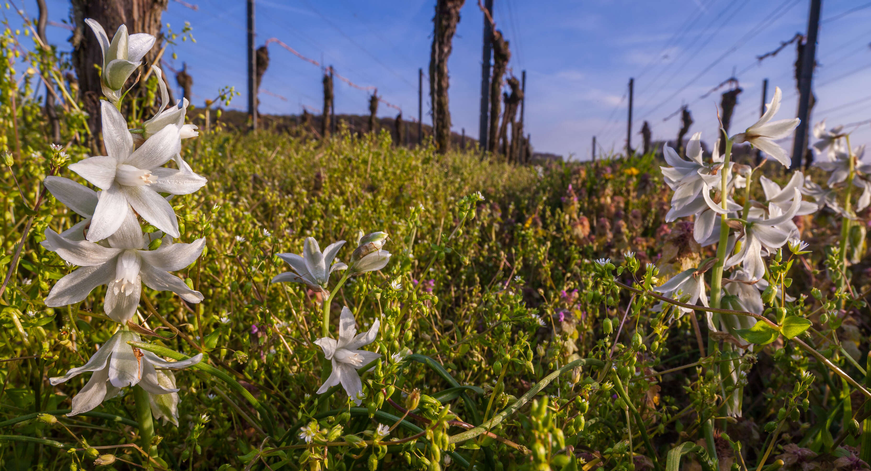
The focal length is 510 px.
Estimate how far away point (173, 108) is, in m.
0.186
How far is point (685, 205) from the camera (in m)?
0.254
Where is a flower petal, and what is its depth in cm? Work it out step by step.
Pixel: (78, 250)
Edge pixels: (44, 241), (113, 257)
Apparent span = √((113 − 44)² + (257 − 241)²) = 71 px
Physical span ≈ 2.3 cm
Distance from the camera = focal length × physical span / apparent span = 510 × 2.3 / 71 = 16.5 cm
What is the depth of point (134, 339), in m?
0.185
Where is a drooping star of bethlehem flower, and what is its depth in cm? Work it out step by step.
Pixel: (120, 271)
Edge pixels: (52, 286), (198, 255)
Apparent span = √((198 − 52)² + (286 − 255)²) = 149 px
Physical span ≈ 5.1 cm
Distance from the camera = focal length × physical span / apparent span = 510 × 5.1 / 149 = 17.5 cm
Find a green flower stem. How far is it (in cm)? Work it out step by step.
Pixel: (719, 282)
Edge pixels: (714, 467), (727, 136)
Apparent span = √((727 − 714)² + (467 − 136)²) = 331 px
Physical span ≈ 15.8 cm
Distance from the camera = focal length × physical span / apparent span = 510 × 15.8 / 331 = 24.3 cm
